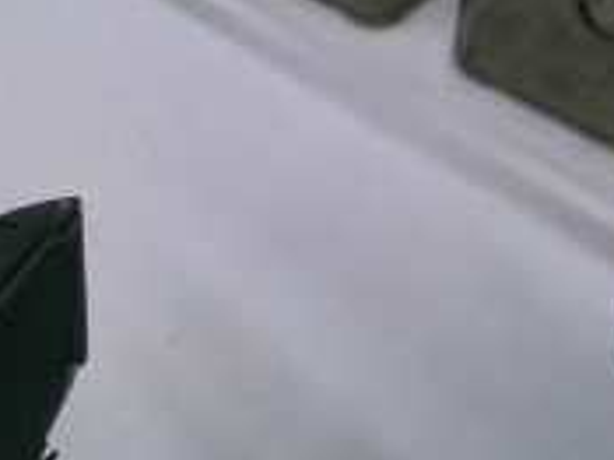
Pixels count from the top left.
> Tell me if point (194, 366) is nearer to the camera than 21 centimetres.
yes
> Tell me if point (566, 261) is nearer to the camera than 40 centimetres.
yes
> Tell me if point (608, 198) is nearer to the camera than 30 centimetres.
yes
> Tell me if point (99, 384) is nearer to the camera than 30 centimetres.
yes
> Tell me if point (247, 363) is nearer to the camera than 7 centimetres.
no
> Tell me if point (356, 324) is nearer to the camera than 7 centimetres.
no
